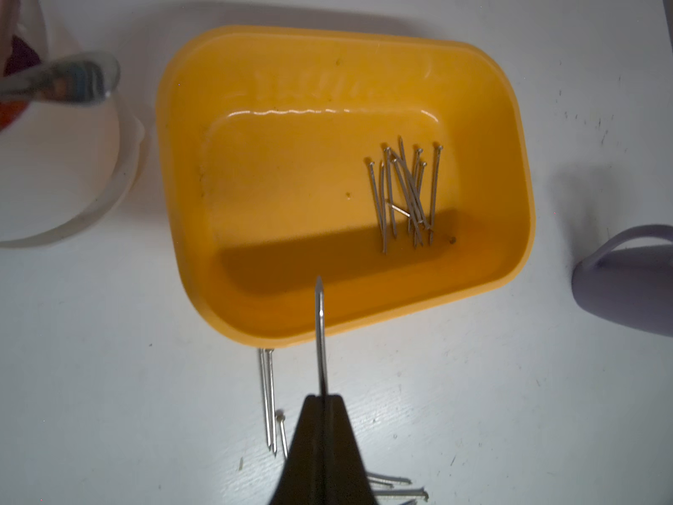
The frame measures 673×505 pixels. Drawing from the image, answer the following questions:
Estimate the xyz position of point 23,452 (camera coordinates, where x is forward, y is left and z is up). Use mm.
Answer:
(163, 184, -110)

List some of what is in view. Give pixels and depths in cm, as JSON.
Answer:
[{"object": "storage box", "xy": [499, 174], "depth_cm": 22.5}]

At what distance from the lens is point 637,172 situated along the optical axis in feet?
1.21

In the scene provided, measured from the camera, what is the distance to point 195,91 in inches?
6.39

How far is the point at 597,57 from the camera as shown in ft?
1.16

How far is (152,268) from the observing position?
0.19m

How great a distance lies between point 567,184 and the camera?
1.069 feet

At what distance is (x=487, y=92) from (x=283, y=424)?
11.01 inches

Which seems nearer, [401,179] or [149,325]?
[149,325]

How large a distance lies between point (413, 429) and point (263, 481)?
0.421ft

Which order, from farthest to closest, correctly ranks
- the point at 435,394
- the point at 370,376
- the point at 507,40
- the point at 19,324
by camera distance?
the point at 507,40
the point at 435,394
the point at 370,376
the point at 19,324

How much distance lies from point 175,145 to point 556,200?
1.219 feet

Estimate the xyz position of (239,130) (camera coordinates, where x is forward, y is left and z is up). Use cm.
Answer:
(20.5, 7.2, 8.4)

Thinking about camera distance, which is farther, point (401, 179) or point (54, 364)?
point (401, 179)

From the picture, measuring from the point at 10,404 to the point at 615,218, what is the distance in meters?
0.58

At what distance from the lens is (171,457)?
0.19 m

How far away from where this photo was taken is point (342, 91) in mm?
215

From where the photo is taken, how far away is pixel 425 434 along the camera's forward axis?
0.25 m
